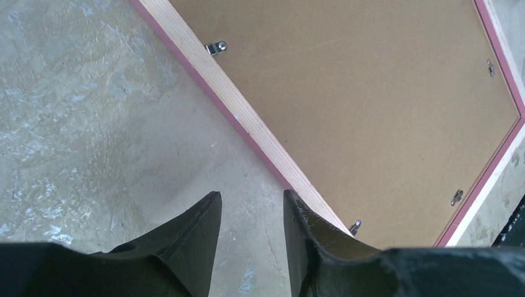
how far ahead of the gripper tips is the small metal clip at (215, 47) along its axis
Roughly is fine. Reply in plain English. The forward offset of the small metal clip at (215, 47) from the gripper's fingertips along the tool axis is 101 millimeters.
